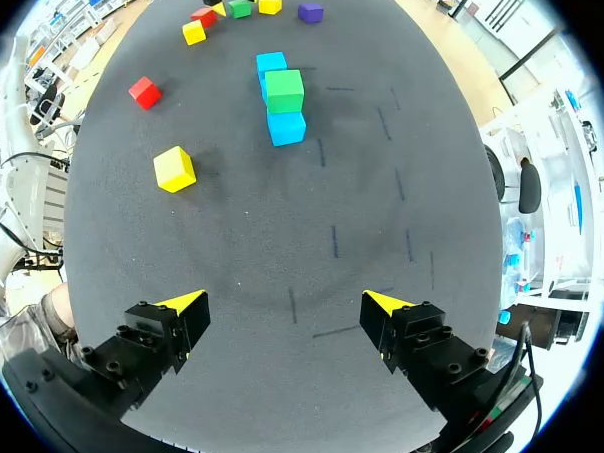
For this image, determine the depth of the green cube at (283, 90). I need it in millimetres.
Answer:
145 mm.
I need to know which of the spot at pixel (411, 265) and the spot at pixel (297, 127) is farther from the camera.
Answer:
The spot at pixel (411, 265).
How far do you reckon the spot at pixel (360, 282) is from the green cube at (283, 90)? I need it in millimetres.
Answer:
186 mm.
Which is nearest the camera out of the spot at pixel (179, 294) and the spot at pixel (353, 99)?
Answer:
The spot at pixel (179, 294).
